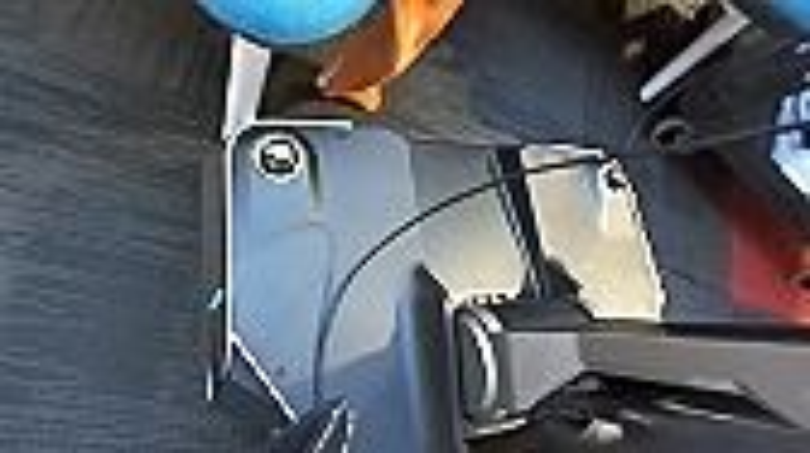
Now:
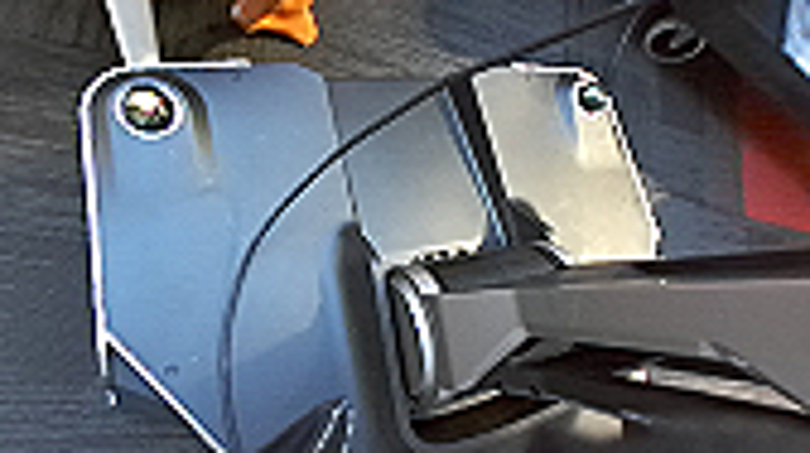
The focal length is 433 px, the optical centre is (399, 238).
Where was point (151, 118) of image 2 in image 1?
[282, 165]
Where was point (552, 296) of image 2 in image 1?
[609, 342]
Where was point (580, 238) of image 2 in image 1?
[599, 295]
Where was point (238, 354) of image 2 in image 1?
[330, 364]
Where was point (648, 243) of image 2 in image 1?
[653, 306]
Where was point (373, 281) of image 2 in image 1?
[444, 316]
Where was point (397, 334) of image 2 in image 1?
[460, 361]
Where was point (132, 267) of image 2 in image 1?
[256, 283]
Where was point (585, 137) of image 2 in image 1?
[608, 212]
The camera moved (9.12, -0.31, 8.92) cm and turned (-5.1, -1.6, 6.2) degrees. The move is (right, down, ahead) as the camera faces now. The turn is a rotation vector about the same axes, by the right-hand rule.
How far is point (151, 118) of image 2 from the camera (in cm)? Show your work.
In image 1: (282, 165)
Lens distortion: small
With the camera's turn undone = (282, 165) rotated by (5.1, 1.6, -6.2) degrees = (284, 138)
Parallax in x = 284 - 151 = 133 px
Pixels from centre = 284 - 399 = -115 px
Depth = (focal length · move right - pixels from centre · move ahead) / parallax = (433 · 9.12 - (-115) · 8.92) / 133 = (3948.96 - (-1025.8)) / 133 = 4974.76 / 133 = 37.4 cm
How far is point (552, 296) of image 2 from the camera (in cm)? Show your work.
In image 1: (609, 342)
Lens distortion: small
With the camera's turn undone = (609, 342) rotated by (5.1, 1.6, -6.2) degrees = (629, 279)
Parallax in x = 629 - 552 = 77 px
Pixels from centre = 629 - 399 = 230 px
Depth = (focal length · move right - pixels from centre · move ahead) / parallax = (433 · 9.12 - 230 · 8.92) / 77 = (3948.96 - 2051.6) / 77 = 1897.36 / 77 = 24.6 cm
